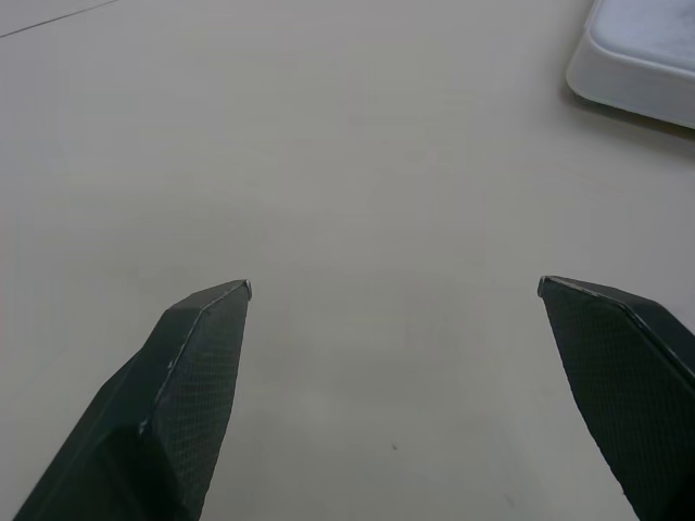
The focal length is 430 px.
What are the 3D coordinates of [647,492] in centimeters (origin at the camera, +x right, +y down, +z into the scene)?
(4.7, 3.6, 6.6)

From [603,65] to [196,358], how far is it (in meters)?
0.20

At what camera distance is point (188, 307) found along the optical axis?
7.3 centimetres

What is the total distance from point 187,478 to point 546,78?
22.3 cm

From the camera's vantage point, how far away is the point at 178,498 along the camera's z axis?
61 mm

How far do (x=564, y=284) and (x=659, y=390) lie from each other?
0.03m

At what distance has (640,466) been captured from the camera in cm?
6.8

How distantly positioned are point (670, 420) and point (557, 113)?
0.17 m

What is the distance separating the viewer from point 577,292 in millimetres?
85

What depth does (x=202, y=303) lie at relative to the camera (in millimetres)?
77

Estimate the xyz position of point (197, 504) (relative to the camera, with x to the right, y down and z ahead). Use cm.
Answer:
(-2.3, 3.8, 6.6)

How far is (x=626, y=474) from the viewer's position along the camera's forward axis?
0.233 feet

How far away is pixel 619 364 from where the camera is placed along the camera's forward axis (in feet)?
0.24

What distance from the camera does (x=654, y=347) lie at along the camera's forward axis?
0.211 feet

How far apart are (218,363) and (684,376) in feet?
0.24

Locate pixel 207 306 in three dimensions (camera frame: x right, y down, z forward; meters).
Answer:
(-0.024, 0.008, 0.075)

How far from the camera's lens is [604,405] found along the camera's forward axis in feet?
0.25

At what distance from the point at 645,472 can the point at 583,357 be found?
0.074ft
